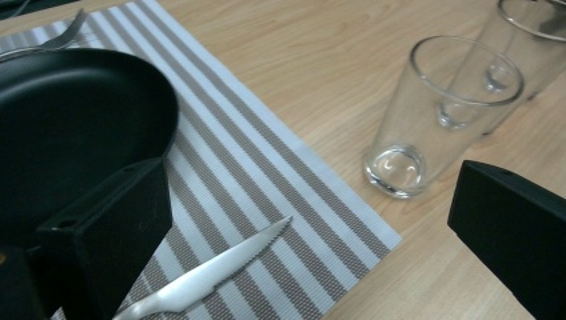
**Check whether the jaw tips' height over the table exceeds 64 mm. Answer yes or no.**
yes

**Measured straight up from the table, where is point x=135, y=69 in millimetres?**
21

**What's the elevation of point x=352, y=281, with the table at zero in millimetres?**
0

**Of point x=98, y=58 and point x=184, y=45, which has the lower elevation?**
point x=184, y=45

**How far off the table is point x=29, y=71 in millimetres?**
21

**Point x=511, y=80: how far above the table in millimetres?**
105

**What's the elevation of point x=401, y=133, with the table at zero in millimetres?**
69

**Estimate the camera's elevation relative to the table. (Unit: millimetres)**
209

